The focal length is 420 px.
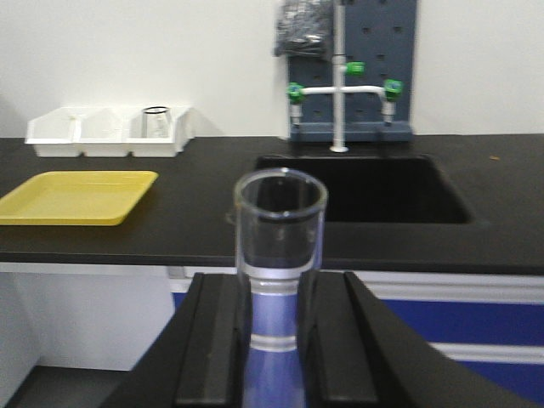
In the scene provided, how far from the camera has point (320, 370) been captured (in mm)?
86

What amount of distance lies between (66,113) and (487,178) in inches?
53.38

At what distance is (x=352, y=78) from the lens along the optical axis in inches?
52.65

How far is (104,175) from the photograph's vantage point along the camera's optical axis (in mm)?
1123

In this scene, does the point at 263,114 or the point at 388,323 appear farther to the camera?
the point at 263,114

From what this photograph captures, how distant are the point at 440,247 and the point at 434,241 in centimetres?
2.1

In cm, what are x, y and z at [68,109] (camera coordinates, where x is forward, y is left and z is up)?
(148.6, 71.5, 28.8)

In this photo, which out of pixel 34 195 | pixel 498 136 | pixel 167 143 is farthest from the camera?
pixel 498 136

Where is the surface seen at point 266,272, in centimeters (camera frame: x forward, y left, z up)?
(10.4, 0.1, -2.0)

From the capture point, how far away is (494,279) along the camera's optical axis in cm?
78.7

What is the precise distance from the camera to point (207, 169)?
3.972ft

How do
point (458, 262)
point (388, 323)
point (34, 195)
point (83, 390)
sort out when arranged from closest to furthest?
point (388, 323), point (458, 262), point (34, 195), point (83, 390)

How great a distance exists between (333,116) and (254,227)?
1337 millimetres

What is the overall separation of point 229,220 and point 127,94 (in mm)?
779

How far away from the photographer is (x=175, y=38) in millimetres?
1367

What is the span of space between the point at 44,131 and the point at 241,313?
148.1 cm

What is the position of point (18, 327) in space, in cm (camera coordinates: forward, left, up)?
(143.3, 85.9, -46.5)

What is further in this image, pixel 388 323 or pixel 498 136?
pixel 498 136

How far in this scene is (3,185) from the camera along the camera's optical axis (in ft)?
3.77

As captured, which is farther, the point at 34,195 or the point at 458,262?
the point at 34,195

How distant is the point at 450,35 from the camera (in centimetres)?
128.9

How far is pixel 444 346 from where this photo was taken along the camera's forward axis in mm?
865

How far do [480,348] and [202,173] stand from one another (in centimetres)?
78.7
